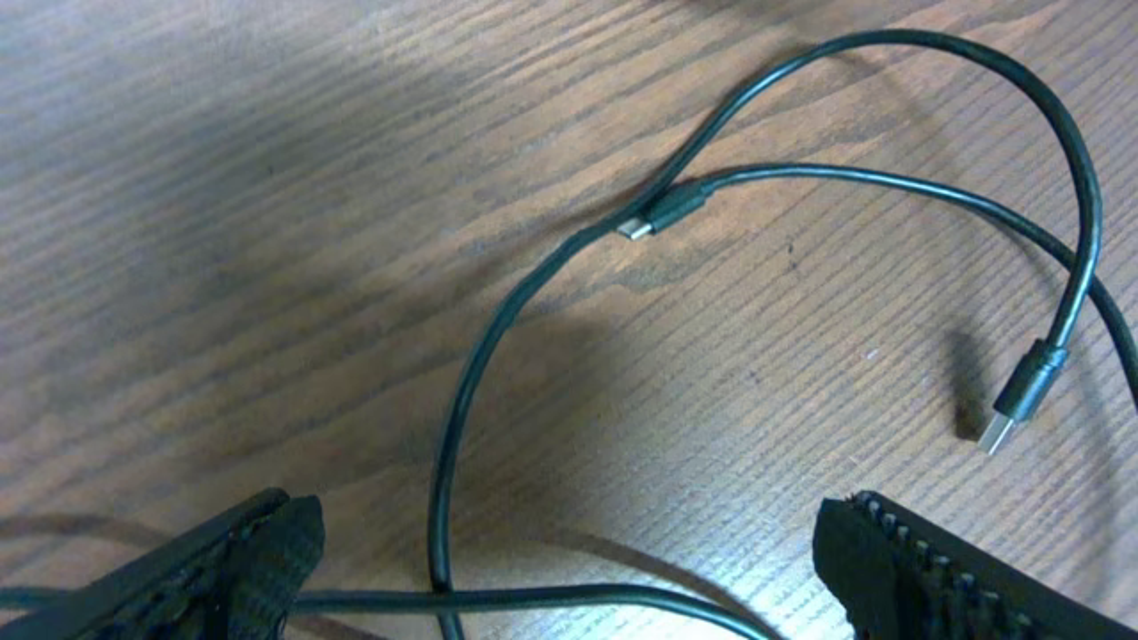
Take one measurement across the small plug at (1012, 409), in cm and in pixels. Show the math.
Real size ≈ 3.5 cm
Endpoints: (987, 453), (1050, 348)
Apparent size = sqrt((1050 - 987)^2 + (453 - 348)^2) = 122 px
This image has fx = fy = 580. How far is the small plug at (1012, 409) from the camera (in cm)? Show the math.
Depth = focal length * real size / apparent size = 580 * 3.5 / 122 = 16.6 cm
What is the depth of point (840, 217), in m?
0.190
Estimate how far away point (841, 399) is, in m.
0.174
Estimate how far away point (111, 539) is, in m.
0.148
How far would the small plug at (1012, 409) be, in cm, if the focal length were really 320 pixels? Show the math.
Depth = focal length * real size / apparent size = 320 * 3.5 / 122 = 9.2 cm
